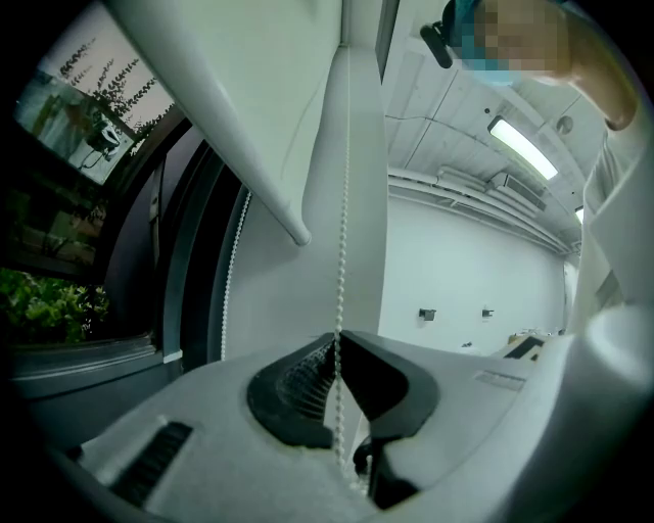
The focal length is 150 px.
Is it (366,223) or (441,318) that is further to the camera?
(441,318)

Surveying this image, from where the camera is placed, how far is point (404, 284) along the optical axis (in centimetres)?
165.3

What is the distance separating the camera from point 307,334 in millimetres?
195

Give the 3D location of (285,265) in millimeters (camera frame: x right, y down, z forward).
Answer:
(-63, 6, 212)

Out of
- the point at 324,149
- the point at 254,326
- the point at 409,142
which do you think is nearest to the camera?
the point at 254,326

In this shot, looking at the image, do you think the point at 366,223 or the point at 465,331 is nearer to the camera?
the point at 366,223

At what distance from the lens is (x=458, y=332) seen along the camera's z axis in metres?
1.515

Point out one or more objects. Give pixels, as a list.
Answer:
- bead chain (340, 255)

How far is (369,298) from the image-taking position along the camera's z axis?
0.659ft

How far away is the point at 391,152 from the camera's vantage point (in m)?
1.519

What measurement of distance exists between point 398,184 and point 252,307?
5.927 ft

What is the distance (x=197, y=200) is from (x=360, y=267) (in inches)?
9.47

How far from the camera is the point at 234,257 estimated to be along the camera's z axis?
0.214m

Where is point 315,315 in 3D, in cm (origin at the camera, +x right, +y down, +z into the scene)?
(-2.0, 7.3, 19.9)

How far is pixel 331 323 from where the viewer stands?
19.6 centimetres

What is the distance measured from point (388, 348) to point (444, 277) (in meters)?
2.116

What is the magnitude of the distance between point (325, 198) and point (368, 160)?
0.367 ft

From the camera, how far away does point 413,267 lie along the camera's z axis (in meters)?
1.687
